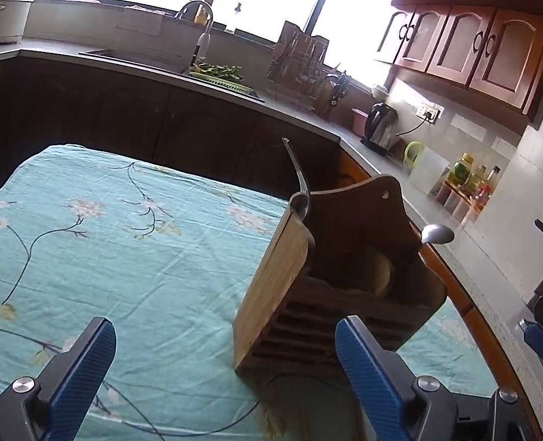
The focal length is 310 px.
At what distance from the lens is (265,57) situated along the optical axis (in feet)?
4.86

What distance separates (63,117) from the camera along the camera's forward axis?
99.9cm

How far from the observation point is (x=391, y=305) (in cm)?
20.6

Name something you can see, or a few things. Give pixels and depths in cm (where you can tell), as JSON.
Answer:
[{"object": "teal flowered cloth", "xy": [129, 243], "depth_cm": 29.2}, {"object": "wooden utensil holder", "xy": [272, 288]}]

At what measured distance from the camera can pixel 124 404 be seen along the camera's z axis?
0.531 ft

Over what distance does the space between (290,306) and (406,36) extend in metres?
1.81

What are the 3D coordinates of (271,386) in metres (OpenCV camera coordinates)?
(0.003, 0.129, 0.226)

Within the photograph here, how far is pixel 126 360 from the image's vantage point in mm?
189

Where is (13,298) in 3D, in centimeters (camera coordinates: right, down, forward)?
(-19.1, 5.7, 17.7)

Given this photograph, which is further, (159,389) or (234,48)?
(234,48)

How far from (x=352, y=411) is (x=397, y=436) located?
8.13 inches

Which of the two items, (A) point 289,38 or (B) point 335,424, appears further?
(A) point 289,38

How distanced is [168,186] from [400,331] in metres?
0.34

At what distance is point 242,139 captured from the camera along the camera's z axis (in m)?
1.16

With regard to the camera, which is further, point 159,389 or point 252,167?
point 252,167

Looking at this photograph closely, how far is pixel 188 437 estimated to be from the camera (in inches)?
6.44

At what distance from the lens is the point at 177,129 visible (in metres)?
1.13

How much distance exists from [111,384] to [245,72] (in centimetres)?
158.9
